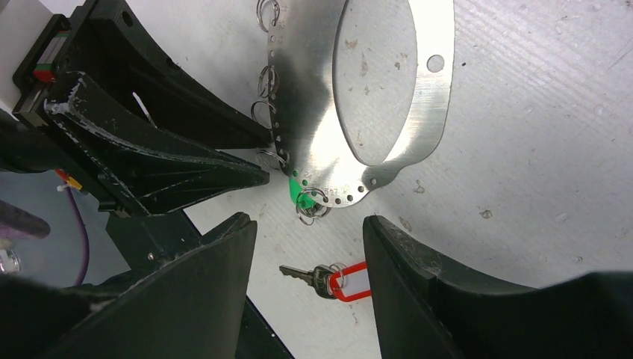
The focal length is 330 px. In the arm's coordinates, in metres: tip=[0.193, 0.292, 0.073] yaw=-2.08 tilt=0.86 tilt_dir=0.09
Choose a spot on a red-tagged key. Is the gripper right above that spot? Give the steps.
Red-tagged key: at (354, 291)
Spot straight below the gripper: (368, 190)
Error right in the picture ≈ -0.005 m
Error up in the picture ≈ -0.071 m
Picture right, in the arm's axes = (cos(yaw), sin(yaw)) = (cos(-2.08), sin(-2.08)) = (-0.487, -0.873)
Picture up, in the arm's axes = (-sin(yaw), cos(yaw)) = (0.873, -0.487)
Move = error right × picture right + error up × picture up = -0.005 × (-0.487, -0.873) + (-0.071) × (0.873, -0.487) = (-0.060, 0.039) m
New position = tip + move = (0.193, 0.292) + (-0.060, 0.039) = (0.133, 0.331) m
Distance to move = √((-0.060)² + 0.039²) = 0.072 m
Lined up (within 0.02 m)? 0.072 ≥ 0.02, so no
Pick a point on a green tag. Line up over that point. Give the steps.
Green tag: at (306, 202)
Spot straight below the gripper: (368, 190)
Error right in the picture ≈ -0.046 m
Error up in the picture ≈ -0.014 m
Picture right, in the arm's axes = (cos(yaw), sin(yaw)) = (cos(-2.08), sin(-2.08)) = (-0.487, -0.873)
Picture up, in the arm's axes = (-sin(yaw), cos(yaw)) = (0.873, -0.487)
Move = error right × picture right + error up × picture up = -0.046 × (-0.487, -0.873) + (-0.014) × (0.873, -0.487) = (0.010, 0.047) m
New position = tip + move = (0.193, 0.292) + (0.010, 0.047) = (0.203, 0.339) m
Distance to move = √(0.010² + 0.047²) = 0.048 m
Lined up before the move (within 0.02 m)? 0.048 ≥ 0.02, so no
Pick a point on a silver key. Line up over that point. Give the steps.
Silver key: at (315, 277)
Spot straight below the gripper: (368, 190)
Error right in the picture ≈ -0.038 m
Error up in the picture ≈ -0.069 m
Picture right, in the arm's axes = (cos(yaw), sin(yaw)) = (cos(-2.08), sin(-2.08)) = (-0.487, -0.873)
Picture up, in the arm's axes = (-sin(yaw), cos(yaw)) = (0.873, -0.487)
Move = error right × picture right + error up × picture up = -0.038 × (-0.487, -0.873) + (-0.069) × (0.873, -0.487) = (-0.042, 0.067) m
New position = tip + move = (0.193, 0.292) + (-0.042, 0.067) = (0.151, 0.359) m
Distance to move = √((-0.042)² + 0.067²) = 0.079 m
Lined up before the move (within 0.02 m)? 0.079 ≥ 0.02, so no
